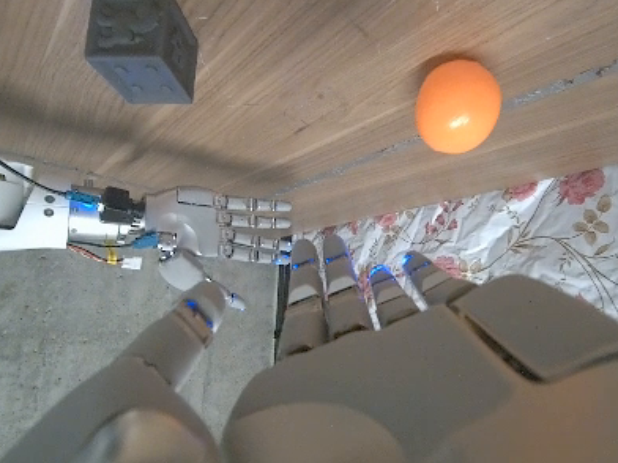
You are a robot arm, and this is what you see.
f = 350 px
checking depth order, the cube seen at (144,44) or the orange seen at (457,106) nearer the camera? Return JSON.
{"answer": "cube"}
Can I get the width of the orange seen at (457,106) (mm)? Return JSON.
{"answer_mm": 72}
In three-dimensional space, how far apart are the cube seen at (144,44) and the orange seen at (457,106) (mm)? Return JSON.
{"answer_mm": 243}
